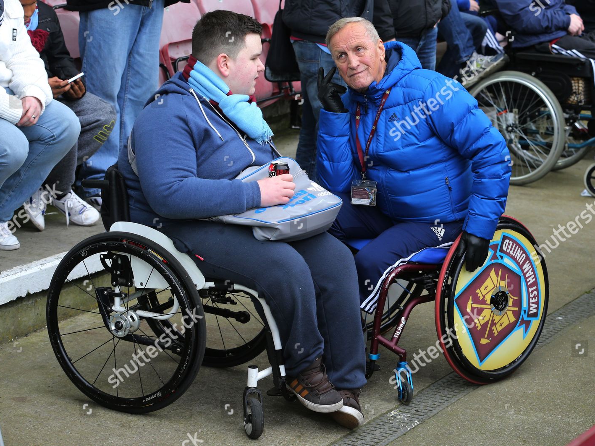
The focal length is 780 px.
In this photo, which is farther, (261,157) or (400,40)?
(400,40)

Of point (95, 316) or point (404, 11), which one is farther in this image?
point (404, 11)

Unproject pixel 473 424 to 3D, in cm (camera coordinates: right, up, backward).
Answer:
(61, -70, -270)

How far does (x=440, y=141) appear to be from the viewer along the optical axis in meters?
2.93

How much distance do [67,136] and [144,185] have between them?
1143 mm

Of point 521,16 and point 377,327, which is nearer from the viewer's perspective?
point 377,327

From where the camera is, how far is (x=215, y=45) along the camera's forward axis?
2.65 metres

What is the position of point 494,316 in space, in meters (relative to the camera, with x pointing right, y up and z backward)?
(0.74, -0.35, -2.95)

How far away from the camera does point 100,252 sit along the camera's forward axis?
2693 mm

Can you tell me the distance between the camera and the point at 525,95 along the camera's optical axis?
19.0ft

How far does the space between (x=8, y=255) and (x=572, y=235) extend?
10.7 feet

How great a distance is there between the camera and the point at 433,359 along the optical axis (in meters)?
3.23

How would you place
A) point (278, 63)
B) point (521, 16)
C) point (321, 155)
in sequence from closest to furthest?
point (321, 155) → point (278, 63) → point (521, 16)

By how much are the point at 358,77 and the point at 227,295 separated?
1367 mm

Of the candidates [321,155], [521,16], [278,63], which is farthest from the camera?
[521,16]

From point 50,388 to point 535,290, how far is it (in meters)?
1.90

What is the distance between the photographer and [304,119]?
451 centimetres

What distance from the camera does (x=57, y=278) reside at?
8.70 feet

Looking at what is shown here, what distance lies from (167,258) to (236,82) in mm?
676

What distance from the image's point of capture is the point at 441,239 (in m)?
2.94

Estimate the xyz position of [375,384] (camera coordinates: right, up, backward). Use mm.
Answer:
(301, -624, -3013)

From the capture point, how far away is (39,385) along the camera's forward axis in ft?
9.59

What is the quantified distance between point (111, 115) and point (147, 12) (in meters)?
0.59
